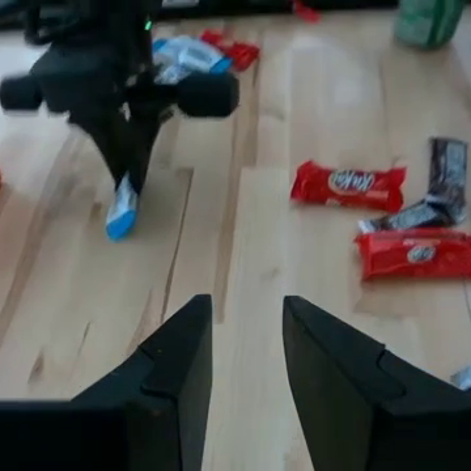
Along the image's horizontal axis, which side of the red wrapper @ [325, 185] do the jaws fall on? left
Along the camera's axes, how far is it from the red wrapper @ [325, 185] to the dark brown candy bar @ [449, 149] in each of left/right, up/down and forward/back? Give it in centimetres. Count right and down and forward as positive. [11.3, -3.3, 1.8]
